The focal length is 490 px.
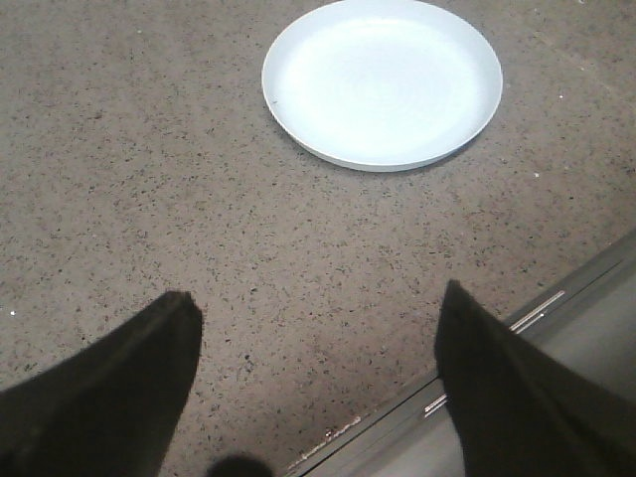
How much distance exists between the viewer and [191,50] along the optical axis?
0.428 m

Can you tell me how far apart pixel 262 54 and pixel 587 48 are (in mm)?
272

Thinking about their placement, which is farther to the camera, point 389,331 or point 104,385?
point 389,331

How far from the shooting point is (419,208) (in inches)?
13.08

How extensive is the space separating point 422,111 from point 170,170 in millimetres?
195

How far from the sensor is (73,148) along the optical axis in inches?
14.68

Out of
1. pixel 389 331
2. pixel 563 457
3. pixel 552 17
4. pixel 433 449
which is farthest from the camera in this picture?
pixel 552 17

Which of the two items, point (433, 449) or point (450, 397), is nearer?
point (450, 397)

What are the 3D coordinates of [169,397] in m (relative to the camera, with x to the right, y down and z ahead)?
(-0.030, 0.036, 0.098)

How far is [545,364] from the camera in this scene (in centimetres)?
8.3

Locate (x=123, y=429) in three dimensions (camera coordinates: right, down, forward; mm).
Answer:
(-33, 36, 82)

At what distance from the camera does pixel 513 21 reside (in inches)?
16.92

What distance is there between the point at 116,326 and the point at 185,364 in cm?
21.7

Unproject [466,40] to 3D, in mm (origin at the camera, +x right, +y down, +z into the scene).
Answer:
(120, -143, 399)

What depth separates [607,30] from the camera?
419 mm

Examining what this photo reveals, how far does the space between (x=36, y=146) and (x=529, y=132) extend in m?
0.372

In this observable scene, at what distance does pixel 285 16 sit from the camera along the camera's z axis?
0.448 metres

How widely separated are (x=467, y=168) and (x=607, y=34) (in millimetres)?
196

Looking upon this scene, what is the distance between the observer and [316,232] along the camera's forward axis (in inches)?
12.83

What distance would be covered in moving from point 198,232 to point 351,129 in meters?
0.136

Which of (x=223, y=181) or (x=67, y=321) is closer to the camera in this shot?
(x=67, y=321)

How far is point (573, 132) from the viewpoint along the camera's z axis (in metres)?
0.362

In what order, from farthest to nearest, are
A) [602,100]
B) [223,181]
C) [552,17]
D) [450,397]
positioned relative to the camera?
[552,17]
[602,100]
[223,181]
[450,397]
